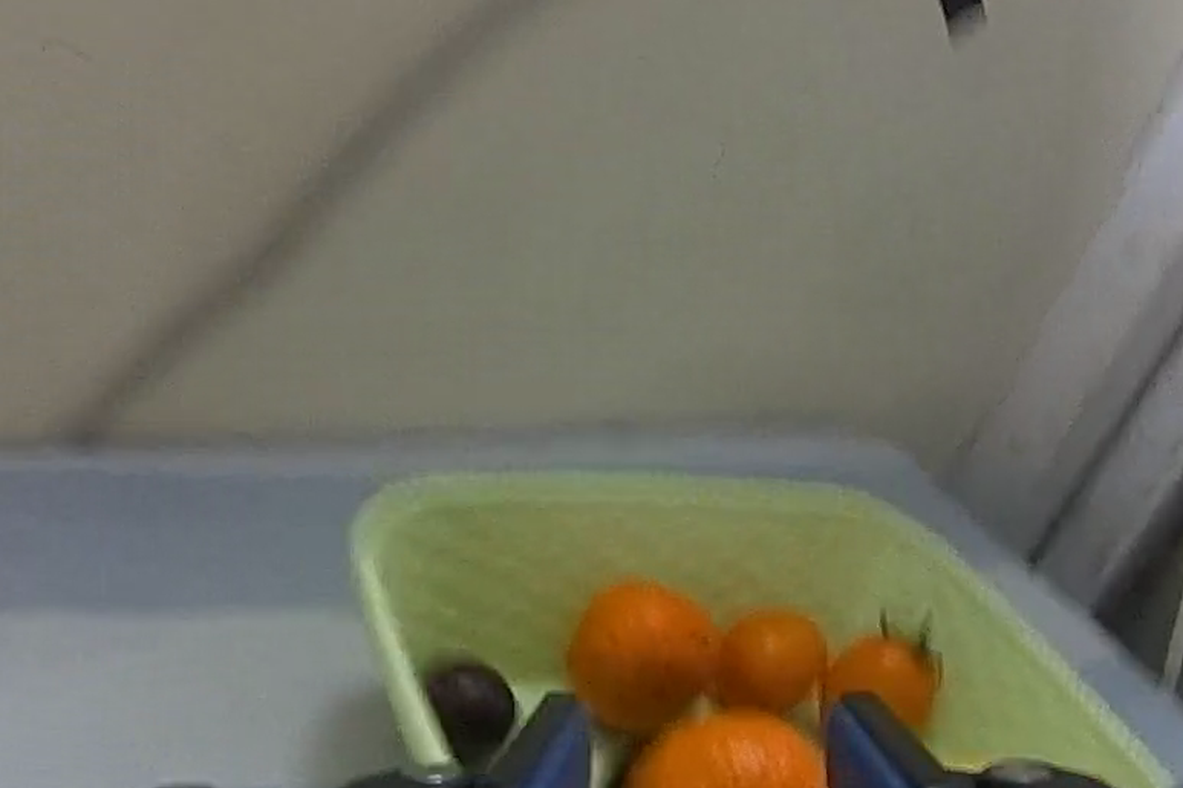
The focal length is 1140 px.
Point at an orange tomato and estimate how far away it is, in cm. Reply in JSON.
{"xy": [770, 663], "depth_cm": 28.1}
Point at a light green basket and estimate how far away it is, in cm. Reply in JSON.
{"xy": [488, 566], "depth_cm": 26.9}
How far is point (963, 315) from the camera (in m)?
0.523
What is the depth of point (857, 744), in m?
0.130
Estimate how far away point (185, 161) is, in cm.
27.9
